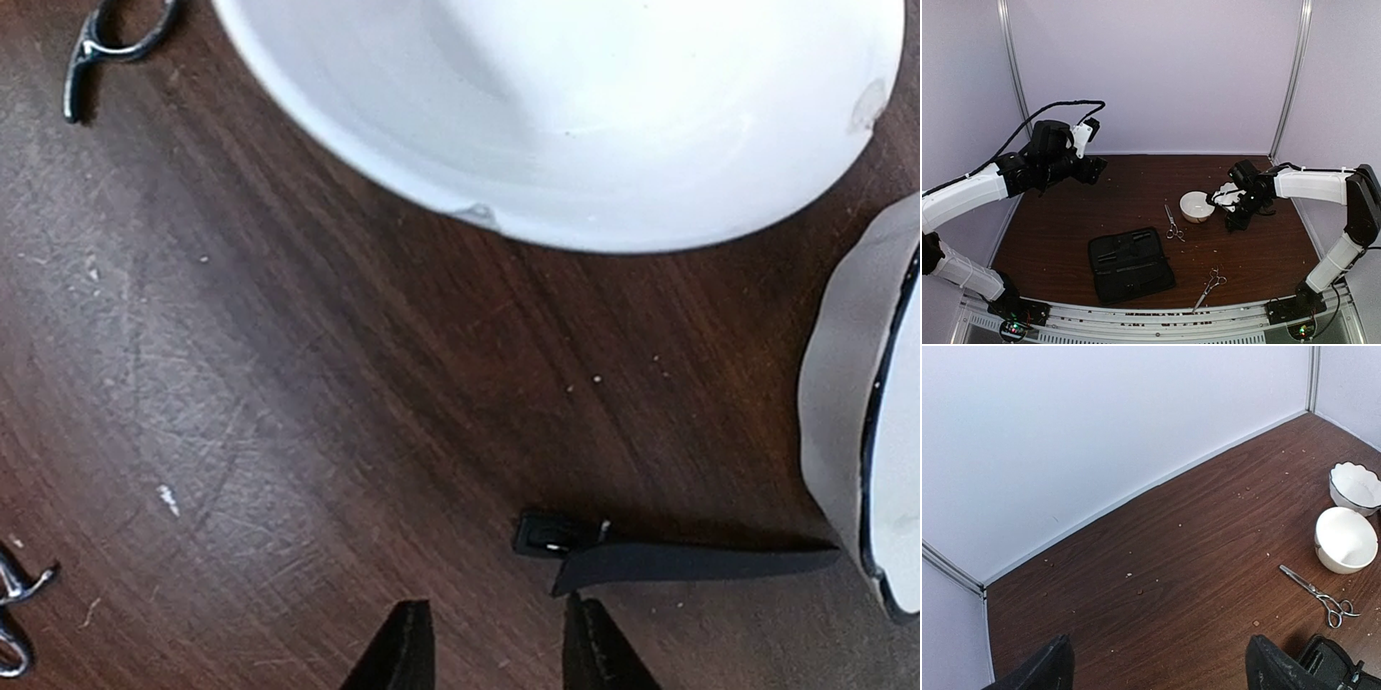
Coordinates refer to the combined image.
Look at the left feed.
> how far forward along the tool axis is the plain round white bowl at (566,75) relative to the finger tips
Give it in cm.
6.9
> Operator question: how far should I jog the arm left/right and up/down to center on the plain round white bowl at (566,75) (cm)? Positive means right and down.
1.5, -9.0
